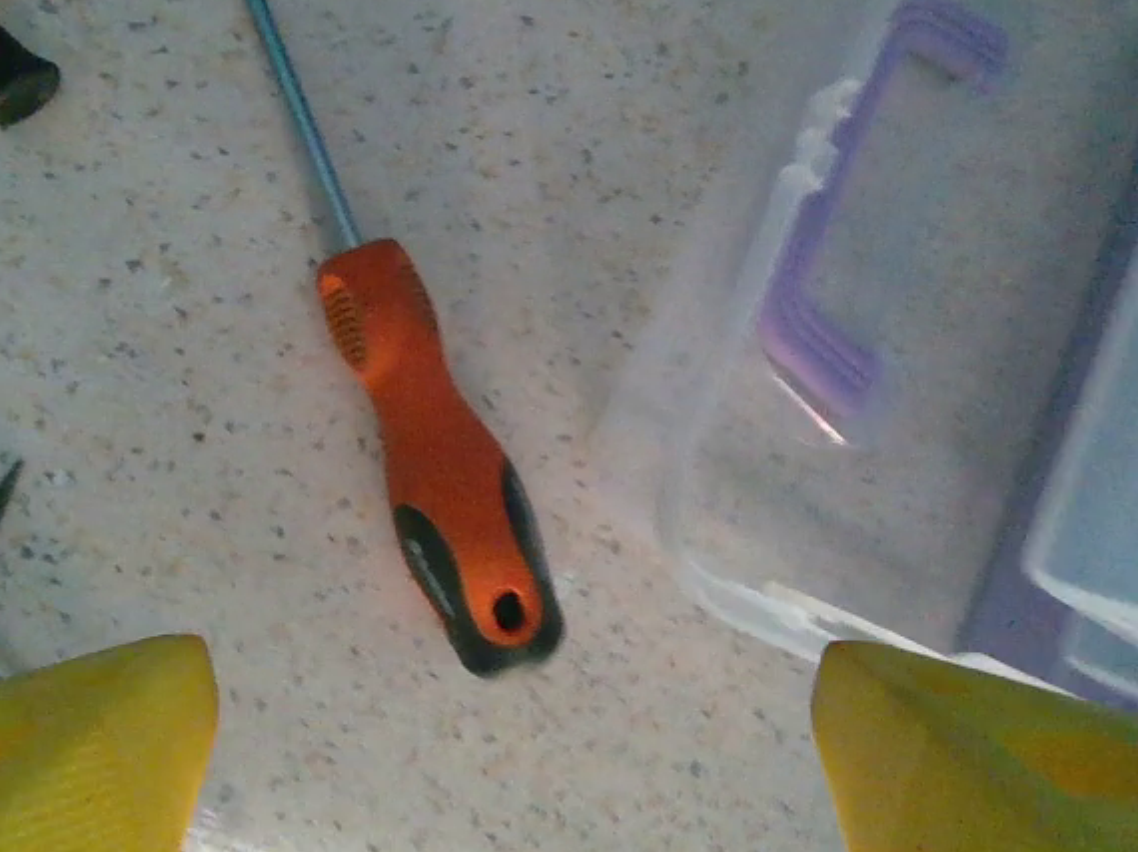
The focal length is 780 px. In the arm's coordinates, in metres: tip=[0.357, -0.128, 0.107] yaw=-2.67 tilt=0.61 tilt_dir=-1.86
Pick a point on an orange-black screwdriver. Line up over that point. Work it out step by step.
Orange-black screwdriver: pixel (442, 457)
Going straight down, the gripper lands at: (336, 528)
Gap right in the picture ~ 0.018 m
Gap up in the picture ~ 0.018 m
Picture right, in the arm's axes = (cos(yaw), sin(yaw)) = (cos(-2.67), sin(-2.67)) = (-0.891, -0.454)
Picture up, in the arm's axes = (-sin(yaw), cos(yaw)) = (0.454, -0.891)
Move = gap right * picture right + gap up * picture up = 0.018 * (-0.891, -0.454) + 0.018 * (0.454, -0.891) = (-0.008, -0.024) m
Goal = tip + move = (0.357, -0.128) + (-0.008, -0.024) = (0.349, -0.152) m
Length of the move = sqrt((-0.008)**2 + (-0.024)**2) = 0.025 m
Lined up before moving (within 0.02 m)? 0.025 >= 0.02, so no
